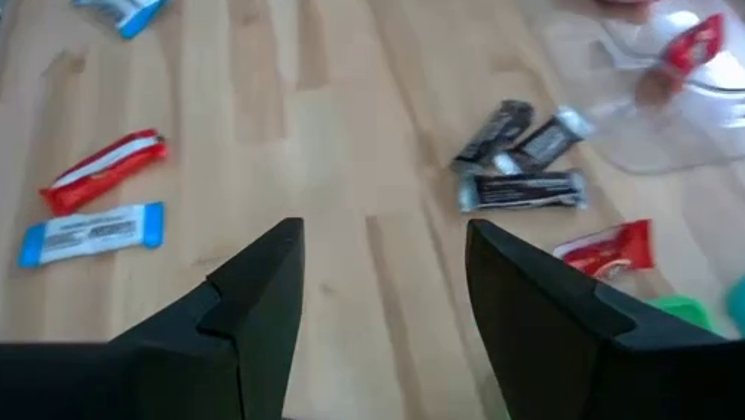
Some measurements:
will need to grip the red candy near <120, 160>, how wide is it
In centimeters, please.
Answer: ~2.8cm
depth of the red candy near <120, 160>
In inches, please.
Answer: ~14.2in
